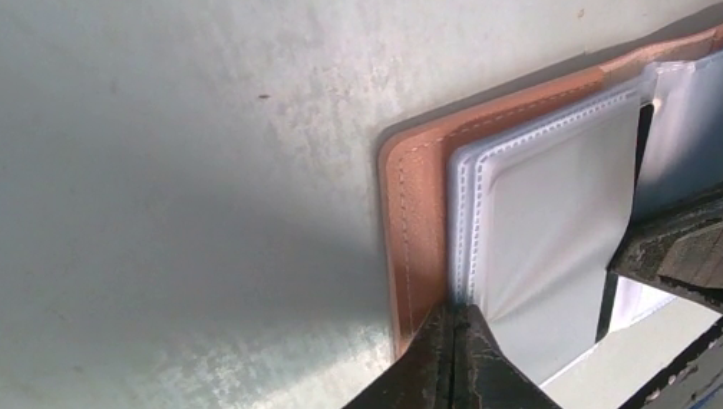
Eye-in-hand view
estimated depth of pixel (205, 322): 114 mm
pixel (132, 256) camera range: 101 mm
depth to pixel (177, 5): 87 mm
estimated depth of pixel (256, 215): 109 mm
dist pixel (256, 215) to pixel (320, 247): 16 mm
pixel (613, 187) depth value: 152 mm
